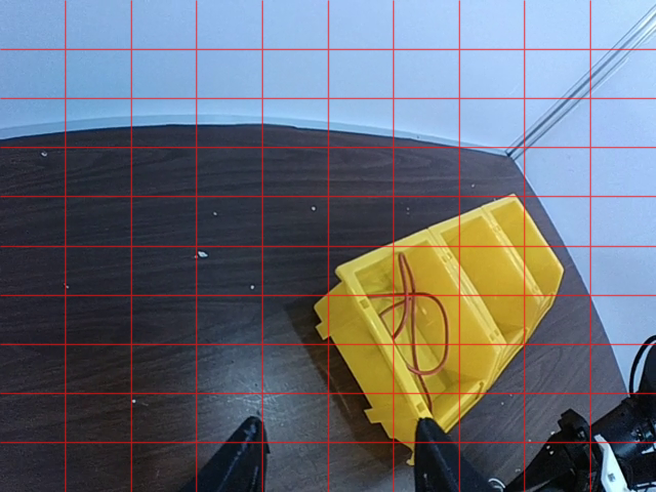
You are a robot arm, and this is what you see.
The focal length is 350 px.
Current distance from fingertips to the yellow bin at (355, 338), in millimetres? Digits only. 189
